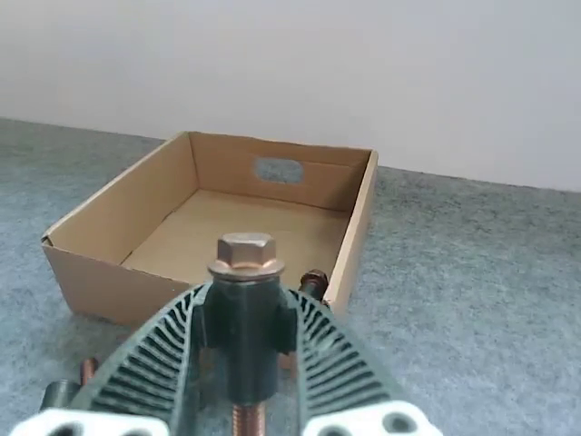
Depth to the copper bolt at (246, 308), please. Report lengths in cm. 10.9
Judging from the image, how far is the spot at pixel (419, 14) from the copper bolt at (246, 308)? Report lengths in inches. 15.4
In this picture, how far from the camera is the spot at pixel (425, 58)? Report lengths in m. 0.420
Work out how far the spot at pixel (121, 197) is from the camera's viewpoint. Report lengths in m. 0.330
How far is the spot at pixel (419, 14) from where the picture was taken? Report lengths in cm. 40.3
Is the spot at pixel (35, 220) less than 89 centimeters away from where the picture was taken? yes
